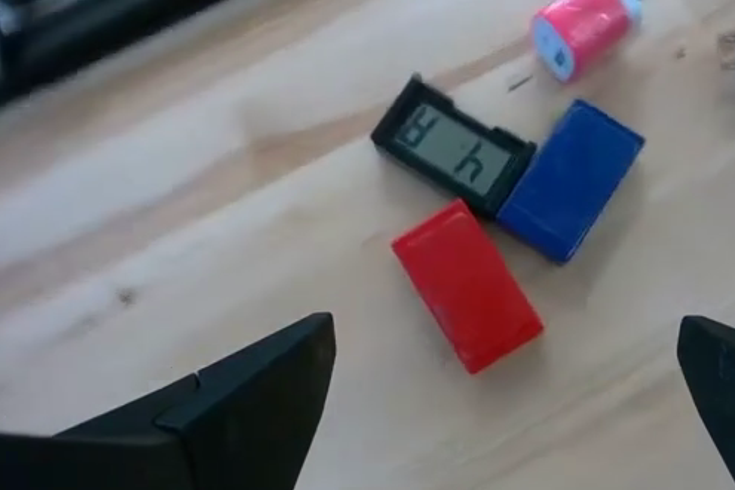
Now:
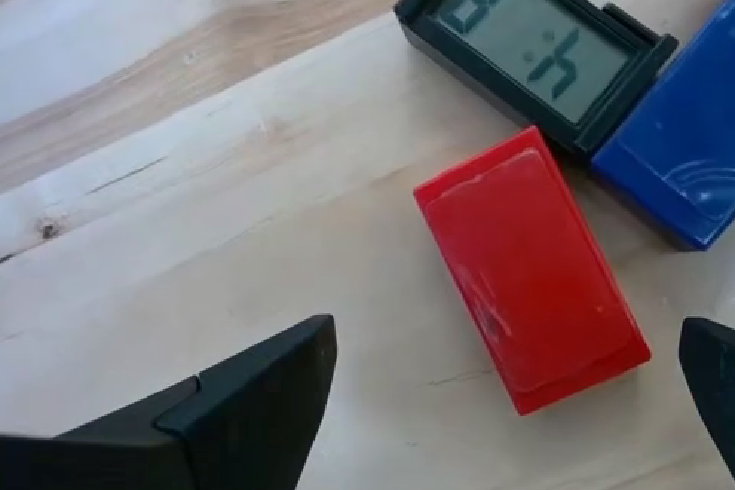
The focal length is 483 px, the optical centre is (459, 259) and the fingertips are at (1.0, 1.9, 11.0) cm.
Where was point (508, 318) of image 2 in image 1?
[456, 314]
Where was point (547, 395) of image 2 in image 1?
[486, 359]
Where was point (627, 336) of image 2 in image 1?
[530, 318]
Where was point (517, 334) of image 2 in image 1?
[463, 321]
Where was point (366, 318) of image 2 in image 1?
[362, 331]
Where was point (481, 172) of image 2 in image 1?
[432, 229]
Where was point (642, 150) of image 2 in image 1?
[525, 207]
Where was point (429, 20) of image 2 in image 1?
[391, 140]
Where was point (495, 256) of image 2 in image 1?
[445, 277]
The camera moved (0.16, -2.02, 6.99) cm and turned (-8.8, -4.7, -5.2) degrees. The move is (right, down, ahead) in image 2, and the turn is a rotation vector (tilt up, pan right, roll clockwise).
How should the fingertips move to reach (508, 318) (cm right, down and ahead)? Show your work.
Same point in image 1: (456, 314)
Lens distortion: small
Corrected for the turn = (456, 314) rotated by (8.8, 4.7, 5.2) degrees = (494, 241)
Disparity in y = 241 - 318 = -77 px
Pixels from centre = 241 - 259 = -18 px
Depth = (focal length * move down - pixels from centre * move ahead) / disparity = (483 * (-2.02) - (-18) * 6.99) / (-77) = (-975.66 - (-125.82)) / (-77) = -849.84 / (-77) = 11.0 cm
Right of the camera = (x - centre x) * depth / focal length = (508 - 459) * 11.0 / 483 = 1.1 cm
Down from the camera = (y - centre y) * depth / focal length = (318 - 259) * 11.0 / 483 = 1.3 cm
Offset = (right, down, depth) - fingertips = (1.1, 1.3, 11.0) - (1.0, 1.9, 11.0) = (0.1, -0.6, 0.0) cm
Would closing now pinch that exact spot? yes
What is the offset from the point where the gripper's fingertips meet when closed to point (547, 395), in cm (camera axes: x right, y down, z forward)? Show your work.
Same point in image 1: (486, 359)
Lens distortion: small
Corrected for the turn = (486, 359) rotated by (8.8, 4.7, 5.2) degrees = (519, 288)
Disparity in y = 288 - 395 = -107 px
Pixels from centre = 288 - 259 = 29 px
Depth = (focal length * move down - pixels from centre * move ahead) / disparity = (483 * (-2.02) - 29 * 6.99) / (-107) = (-975.66 - 202.71) / (-107) = -1178.37 / (-107) = 11.0 cm
Right of the camera = (x - centre x) * depth / focal length = (547 - 459) * 11.0 / 483 = 2.0 cm
Down from the camera = (y - centre y) * depth / focal length = (395 - 259) * 11.0 / 483 = 3.1 cm
Offset = (right, down, depth) - fingertips = (2.0, 3.1, 11.0) - (1.0, 1.9, 11.0) = (1.0, 1.2, 0.0) cm
Would closing now pinch that exact spot? maybe
